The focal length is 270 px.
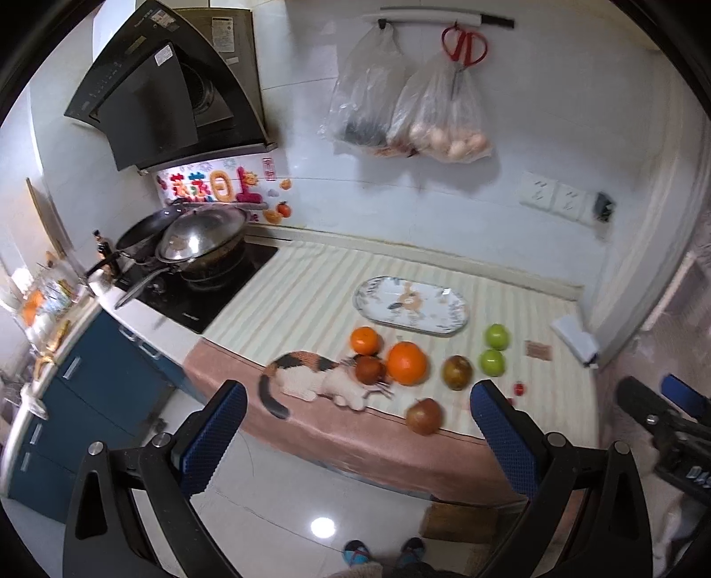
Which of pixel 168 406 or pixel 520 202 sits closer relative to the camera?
pixel 520 202

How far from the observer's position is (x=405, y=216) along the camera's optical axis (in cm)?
73.7

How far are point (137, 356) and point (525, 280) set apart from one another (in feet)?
5.49

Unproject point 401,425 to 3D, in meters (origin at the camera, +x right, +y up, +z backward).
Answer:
(0.082, -0.229, -0.466)

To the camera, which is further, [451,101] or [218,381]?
[218,381]

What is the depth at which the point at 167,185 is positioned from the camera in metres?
0.98

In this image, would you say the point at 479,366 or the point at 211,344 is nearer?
the point at 479,366

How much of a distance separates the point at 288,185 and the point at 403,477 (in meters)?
0.86

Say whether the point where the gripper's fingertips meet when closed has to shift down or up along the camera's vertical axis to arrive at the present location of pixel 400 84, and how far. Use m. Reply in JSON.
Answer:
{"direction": "up", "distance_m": 0.473}

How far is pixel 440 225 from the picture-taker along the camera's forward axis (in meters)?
0.71

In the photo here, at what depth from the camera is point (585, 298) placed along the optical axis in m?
0.62

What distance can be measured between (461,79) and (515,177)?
0.887 feet

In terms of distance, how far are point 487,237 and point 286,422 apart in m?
0.67

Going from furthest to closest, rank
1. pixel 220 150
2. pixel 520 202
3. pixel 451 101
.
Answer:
pixel 220 150, pixel 520 202, pixel 451 101

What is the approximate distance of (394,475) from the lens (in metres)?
0.48

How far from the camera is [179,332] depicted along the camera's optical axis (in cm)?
64.8

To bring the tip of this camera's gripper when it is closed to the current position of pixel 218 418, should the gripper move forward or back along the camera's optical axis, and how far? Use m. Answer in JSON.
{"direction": "back", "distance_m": 0.042}

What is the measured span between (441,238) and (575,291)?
46.4 centimetres

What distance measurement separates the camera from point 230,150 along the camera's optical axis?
64.9 cm

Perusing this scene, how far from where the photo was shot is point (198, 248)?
2.132 ft

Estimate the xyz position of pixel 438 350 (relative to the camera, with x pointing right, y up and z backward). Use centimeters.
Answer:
(18.3, -10.8, -58.3)

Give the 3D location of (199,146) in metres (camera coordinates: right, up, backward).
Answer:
(-0.511, 0.505, -0.675)

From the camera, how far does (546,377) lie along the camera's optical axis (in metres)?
0.50

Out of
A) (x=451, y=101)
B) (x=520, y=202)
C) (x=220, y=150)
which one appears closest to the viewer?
(x=451, y=101)

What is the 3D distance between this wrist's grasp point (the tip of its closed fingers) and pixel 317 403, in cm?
41.8

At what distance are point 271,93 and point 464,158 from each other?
55.6 centimetres

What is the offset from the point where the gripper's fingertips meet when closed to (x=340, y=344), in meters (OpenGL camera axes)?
(-0.036, -0.062, -0.478)
